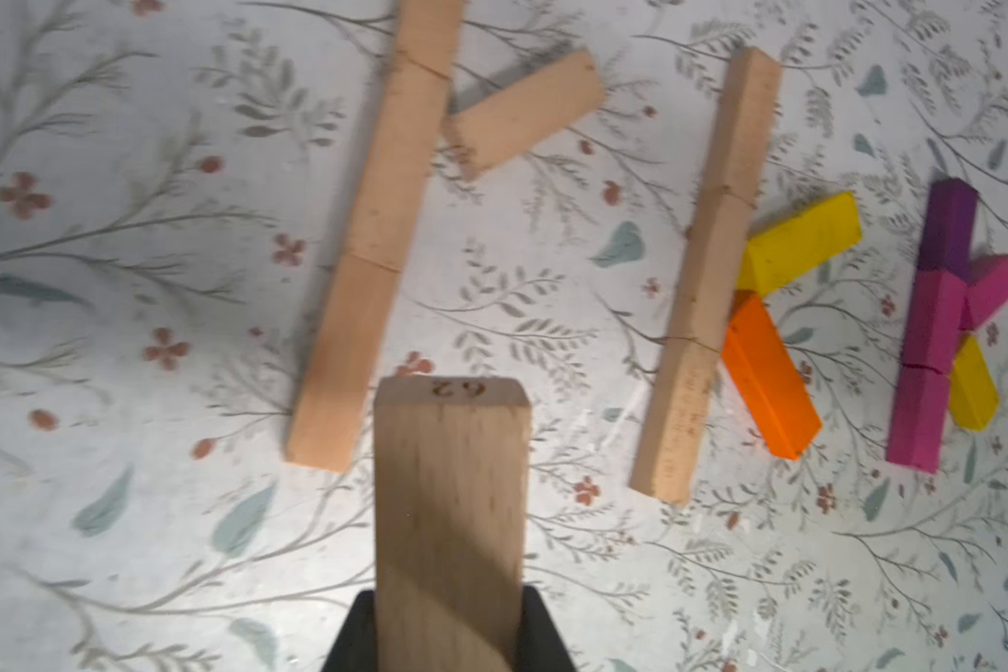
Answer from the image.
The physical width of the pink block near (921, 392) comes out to 3.3 cm.
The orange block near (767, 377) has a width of 3.2 cm.
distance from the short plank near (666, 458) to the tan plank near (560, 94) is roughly 16.5 cm
